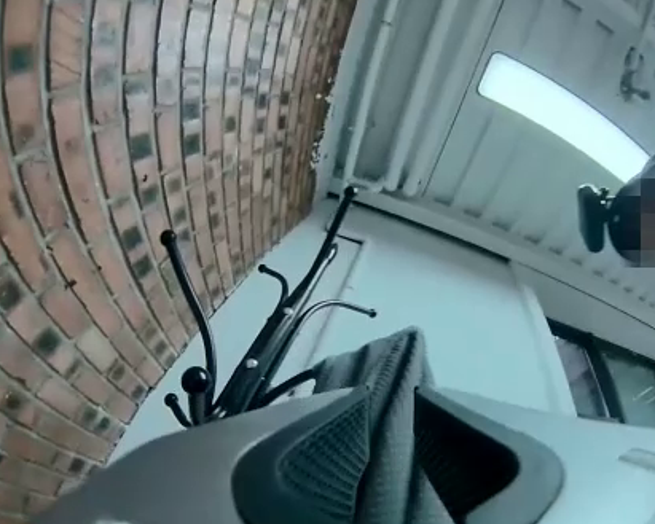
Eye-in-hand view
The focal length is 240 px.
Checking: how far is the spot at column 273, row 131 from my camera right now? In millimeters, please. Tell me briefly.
721 mm from the camera.
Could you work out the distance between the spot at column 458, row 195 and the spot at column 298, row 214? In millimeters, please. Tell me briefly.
1017 mm or so.
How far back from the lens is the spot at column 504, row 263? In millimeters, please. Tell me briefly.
Looks like 1268 mm.
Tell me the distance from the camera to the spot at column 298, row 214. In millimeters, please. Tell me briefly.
Roughly 1182 mm.
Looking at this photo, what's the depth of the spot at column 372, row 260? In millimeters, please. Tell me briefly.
Maybe 1093 mm.
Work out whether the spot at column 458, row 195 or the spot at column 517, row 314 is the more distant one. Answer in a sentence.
That would be the spot at column 458, row 195.
